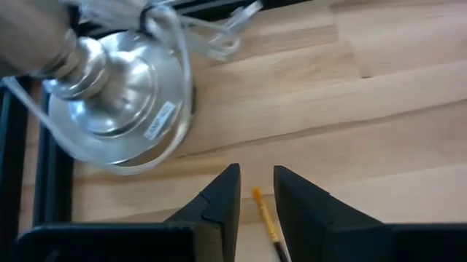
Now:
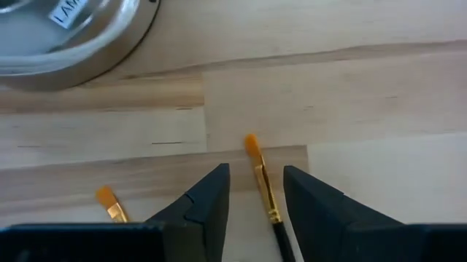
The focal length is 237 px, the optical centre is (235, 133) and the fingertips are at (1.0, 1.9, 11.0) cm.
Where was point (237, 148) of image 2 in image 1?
[248, 196]
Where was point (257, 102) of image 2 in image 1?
[259, 166]
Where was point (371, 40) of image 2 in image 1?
[328, 121]
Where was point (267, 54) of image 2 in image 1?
[265, 135]
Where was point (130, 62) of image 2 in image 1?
[181, 147]
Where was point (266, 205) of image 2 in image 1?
[268, 231]
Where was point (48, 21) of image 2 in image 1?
[143, 137]
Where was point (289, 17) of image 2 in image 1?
[277, 112]
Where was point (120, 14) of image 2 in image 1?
[180, 130]
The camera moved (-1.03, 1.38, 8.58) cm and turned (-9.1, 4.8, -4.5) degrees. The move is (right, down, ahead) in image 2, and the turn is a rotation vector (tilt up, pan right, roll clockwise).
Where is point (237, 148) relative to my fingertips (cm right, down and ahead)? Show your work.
In image 1: (248, 196)
Lens distortion: small
Without the rotation = (248, 196) rotated by (9.1, -4.8, 4.5) degrees = (225, 157)
Parallax in x = 225 − 237 = -12 px
Pixels from centre = 225 − 235 = -10 px
Depth = (focal length × move right − pixels from centre × move ahead) / parallax = (237 × (-1.03) − (-10) × 8.58) / (-12) = (-244.11 − (-85.8)) / (-12) = -158.31 / (-12) = 13.2 cm
Right of the camera = (x − centre x) × depth / focal length = (237 − 235) × 13.2 / 237 = 0.1 cm
Down from the camera = (y − centre y) × depth / focal length = (148 − 133) × 13.2 / 237 = 0.8 cm
From the fingertips = (right, down, depth) − fingertips = (0.1, 0.8, 13.2) − (1.0, 1.9, 11.0) = (-0.9, -1.1, 2.2) cm
Between the fingers? no
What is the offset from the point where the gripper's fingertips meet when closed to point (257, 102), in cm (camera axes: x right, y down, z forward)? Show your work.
In image 1: (259, 166)
Lens distortion: small
Without the rotation = (259, 166) rotated by (9.1, -4.8, 4.5) degrees = (238, 129)
Parallax in y = 129 − 102 = 27 px
Pixels from centre = 129 − 133 = -4 px
Depth = (focal length × move down − pixels from centre × move ahead) / parallax = (237 × 1.38 − (-4) × 8.58) / 27 = (327.06 − (-34.32)) / 27 = 361.38 / 27 = 13.4 cm
Right of the camera = (x − centre x) × depth / focal length = (257 − 235) × 13.4 / 237 = 1.2 cm
Down from the camera = (y − centre y) × depth / focal length = (102 − 133) × 13.4 / 237 = -1.8 cm
From the fingertips = (right, down, depth) − fingertips = (1.2, -1.8, 13.4) − (1.0, 1.9, 11.0) = (0.2, -3.7, 2.4) cm
Between the fingers? no
